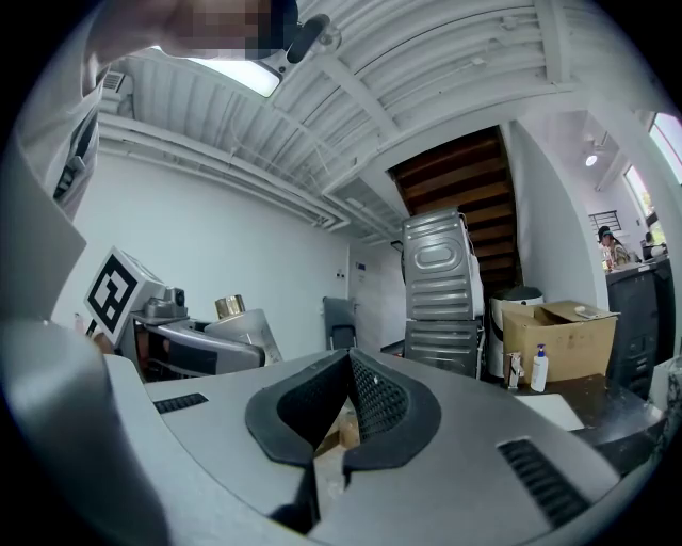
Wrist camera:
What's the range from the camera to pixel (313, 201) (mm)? 1896 mm
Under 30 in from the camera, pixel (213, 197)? no
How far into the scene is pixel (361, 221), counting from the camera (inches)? 109.9 in
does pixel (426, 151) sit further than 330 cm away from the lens no
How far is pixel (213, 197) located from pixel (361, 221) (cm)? 223.9 cm
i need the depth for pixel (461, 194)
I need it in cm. 150.5 cm
